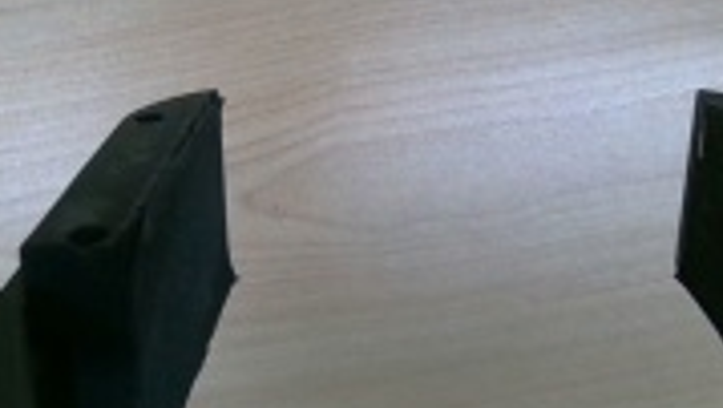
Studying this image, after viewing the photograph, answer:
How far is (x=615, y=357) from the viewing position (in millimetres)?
231

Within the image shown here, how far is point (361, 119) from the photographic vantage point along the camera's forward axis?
198mm

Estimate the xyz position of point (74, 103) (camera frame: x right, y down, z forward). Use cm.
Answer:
(-6.2, -2.2, 18.8)

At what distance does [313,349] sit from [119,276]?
148 mm

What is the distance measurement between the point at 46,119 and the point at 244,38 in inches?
1.81

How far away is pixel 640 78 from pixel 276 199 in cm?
8.9

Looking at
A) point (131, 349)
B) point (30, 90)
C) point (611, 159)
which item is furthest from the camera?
point (611, 159)

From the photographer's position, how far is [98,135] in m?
0.191

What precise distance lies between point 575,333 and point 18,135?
14.2 cm

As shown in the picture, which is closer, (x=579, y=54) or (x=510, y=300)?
(x=579, y=54)

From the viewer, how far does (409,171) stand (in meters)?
0.204

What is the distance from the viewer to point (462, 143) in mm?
203

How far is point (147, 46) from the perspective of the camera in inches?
7.30

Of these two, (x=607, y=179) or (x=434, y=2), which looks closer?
(x=434, y=2)

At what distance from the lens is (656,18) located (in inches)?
7.81

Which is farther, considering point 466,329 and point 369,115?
point 466,329

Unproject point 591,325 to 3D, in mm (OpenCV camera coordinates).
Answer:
(58, 30, 227)

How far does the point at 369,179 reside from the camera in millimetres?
204

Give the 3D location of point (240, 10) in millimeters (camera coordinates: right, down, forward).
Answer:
(-26, -42, 185)

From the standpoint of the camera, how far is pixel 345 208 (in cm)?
20.5

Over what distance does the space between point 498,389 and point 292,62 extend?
3.96 inches

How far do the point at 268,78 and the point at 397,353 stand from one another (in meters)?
0.077

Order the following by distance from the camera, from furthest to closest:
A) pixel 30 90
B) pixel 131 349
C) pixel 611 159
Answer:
pixel 611 159 > pixel 30 90 > pixel 131 349
